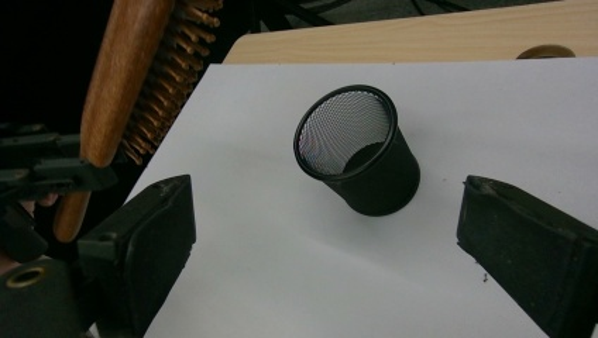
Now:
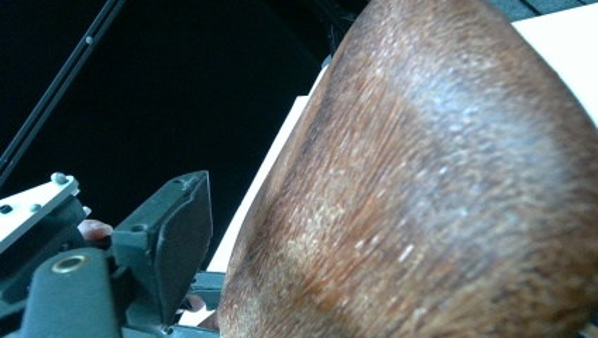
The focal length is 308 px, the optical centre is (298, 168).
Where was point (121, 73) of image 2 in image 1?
out of view
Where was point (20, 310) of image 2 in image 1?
out of view
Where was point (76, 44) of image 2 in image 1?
out of view
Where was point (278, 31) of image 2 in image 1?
out of view
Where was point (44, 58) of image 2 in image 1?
out of view
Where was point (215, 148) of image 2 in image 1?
hidden
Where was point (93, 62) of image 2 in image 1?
out of view
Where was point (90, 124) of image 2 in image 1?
out of view
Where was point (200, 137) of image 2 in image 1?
hidden
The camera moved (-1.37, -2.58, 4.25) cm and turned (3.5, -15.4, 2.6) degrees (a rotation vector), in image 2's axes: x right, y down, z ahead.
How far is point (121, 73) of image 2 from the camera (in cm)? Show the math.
In image 1: out of view, so can't triangulate
Estimated depth ≈ 104.4 cm
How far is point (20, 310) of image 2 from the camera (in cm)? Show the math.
In image 1: out of view, so can't triangulate
Estimated depth ≈ 14.1 cm
